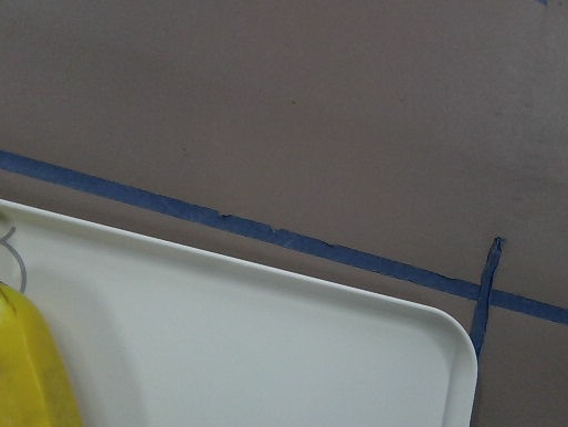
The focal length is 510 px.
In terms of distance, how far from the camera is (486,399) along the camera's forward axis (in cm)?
29.4

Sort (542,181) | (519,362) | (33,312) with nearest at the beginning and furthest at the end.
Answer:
1. (33,312)
2. (519,362)
3. (542,181)

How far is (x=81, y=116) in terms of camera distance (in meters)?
0.296

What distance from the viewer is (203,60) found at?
310mm

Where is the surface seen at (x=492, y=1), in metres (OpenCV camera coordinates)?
(0.139, -0.142, 0.342)

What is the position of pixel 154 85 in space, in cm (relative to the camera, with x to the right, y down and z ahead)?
(-7.5, -7.3, 30.4)

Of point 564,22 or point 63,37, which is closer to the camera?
point 63,37

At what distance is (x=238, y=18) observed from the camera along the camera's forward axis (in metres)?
0.318

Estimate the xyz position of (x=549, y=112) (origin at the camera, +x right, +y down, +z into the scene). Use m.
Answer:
(0.175, -0.067, 0.333)

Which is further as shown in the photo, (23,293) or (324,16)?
(324,16)

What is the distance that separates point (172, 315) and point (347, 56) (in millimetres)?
187

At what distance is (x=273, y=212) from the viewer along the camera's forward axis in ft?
0.980

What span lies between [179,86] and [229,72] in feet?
0.100

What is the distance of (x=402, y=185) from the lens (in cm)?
31.2

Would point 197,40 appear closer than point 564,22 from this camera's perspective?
Yes

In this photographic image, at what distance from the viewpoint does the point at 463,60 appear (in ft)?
1.088

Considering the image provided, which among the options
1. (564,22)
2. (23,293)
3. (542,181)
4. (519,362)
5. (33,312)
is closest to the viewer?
(33,312)

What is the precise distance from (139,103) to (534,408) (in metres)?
0.294

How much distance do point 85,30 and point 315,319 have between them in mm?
211

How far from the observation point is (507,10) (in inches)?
13.49

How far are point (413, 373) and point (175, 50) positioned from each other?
234 mm

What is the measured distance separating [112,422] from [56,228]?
10.6cm

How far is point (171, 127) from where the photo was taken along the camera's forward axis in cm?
30.1
